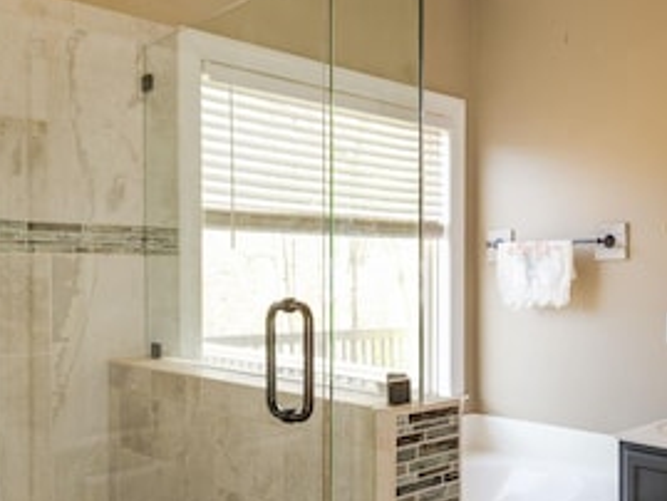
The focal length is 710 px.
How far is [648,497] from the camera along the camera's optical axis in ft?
7.01

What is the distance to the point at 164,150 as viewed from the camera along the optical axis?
8.21 feet

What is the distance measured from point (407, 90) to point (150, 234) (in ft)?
3.63

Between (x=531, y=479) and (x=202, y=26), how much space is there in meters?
2.14

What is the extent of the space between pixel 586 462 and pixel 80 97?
2329 mm

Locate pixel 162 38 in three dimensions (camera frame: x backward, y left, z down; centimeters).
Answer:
(-252, 52, -68)

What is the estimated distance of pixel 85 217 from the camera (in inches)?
97.2

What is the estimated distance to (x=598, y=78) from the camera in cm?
291

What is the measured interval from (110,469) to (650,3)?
8.53ft

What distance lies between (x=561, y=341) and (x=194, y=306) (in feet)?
5.25

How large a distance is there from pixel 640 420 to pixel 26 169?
2.33 meters

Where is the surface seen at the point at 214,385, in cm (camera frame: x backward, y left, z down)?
(-209, 31, 38)

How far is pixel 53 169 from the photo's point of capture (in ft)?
7.94

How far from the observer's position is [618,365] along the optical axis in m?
2.78

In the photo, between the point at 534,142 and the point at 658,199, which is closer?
the point at 658,199

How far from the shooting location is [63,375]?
2.42 metres

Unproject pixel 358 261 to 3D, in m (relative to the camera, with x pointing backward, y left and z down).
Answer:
(-1.75, -0.07, 0.03)

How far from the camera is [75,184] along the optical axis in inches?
96.5

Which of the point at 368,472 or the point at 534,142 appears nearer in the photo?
the point at 368,472

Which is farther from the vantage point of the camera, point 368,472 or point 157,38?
point 157,38

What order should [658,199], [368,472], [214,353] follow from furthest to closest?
[658,199], [214,353], [368,472]

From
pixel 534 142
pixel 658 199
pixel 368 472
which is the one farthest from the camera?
pixel 534 142

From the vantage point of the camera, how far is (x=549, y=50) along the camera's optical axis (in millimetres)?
3137
